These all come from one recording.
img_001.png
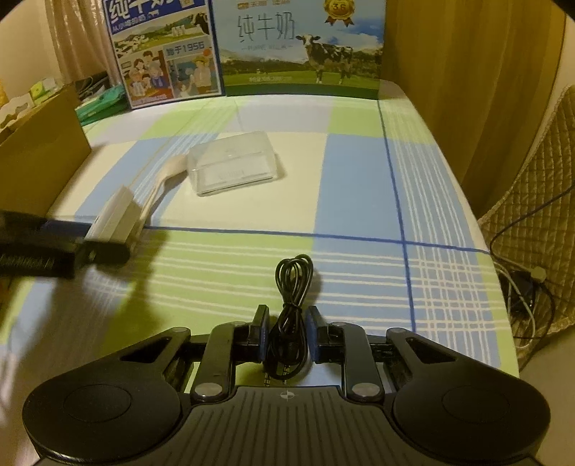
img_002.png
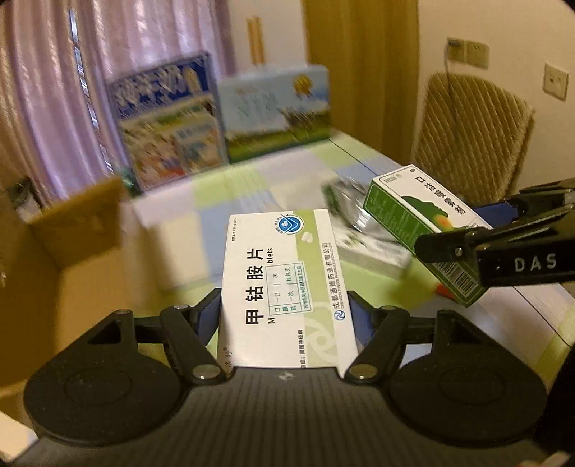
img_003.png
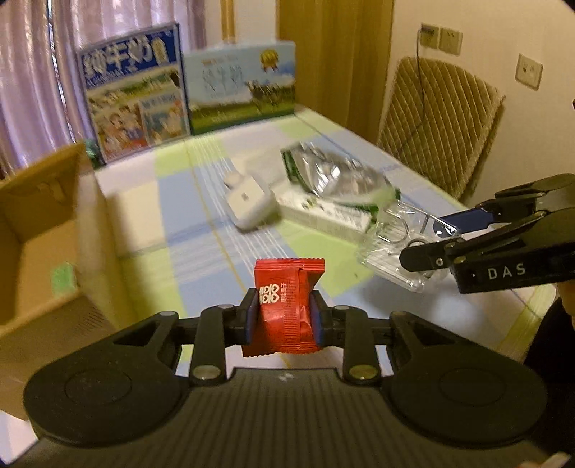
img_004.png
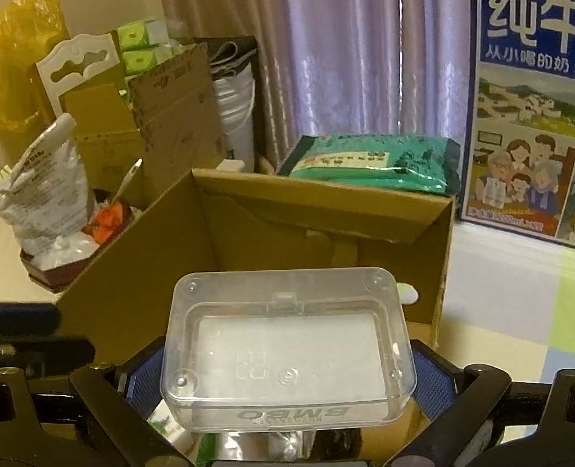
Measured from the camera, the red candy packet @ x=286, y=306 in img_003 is 137 mm away.
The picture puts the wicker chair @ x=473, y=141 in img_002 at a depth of 680 mm.
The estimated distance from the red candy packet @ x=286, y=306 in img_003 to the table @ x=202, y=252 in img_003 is 217 mm.
